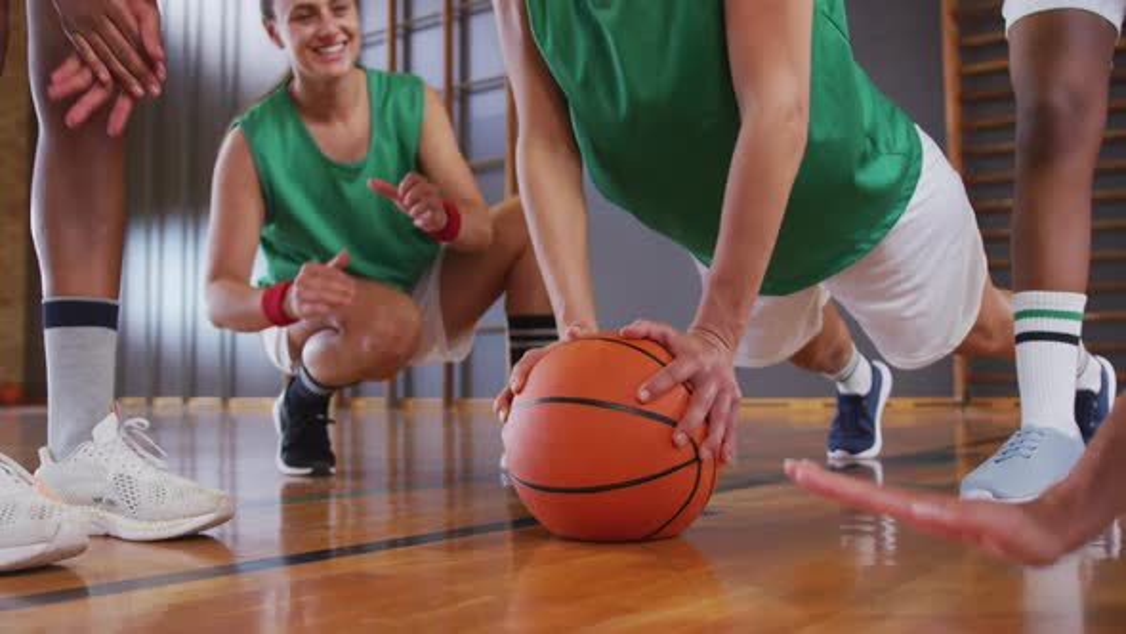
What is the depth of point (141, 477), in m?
1.45
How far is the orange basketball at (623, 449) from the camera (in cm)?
130.0
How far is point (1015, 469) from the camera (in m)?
1.53
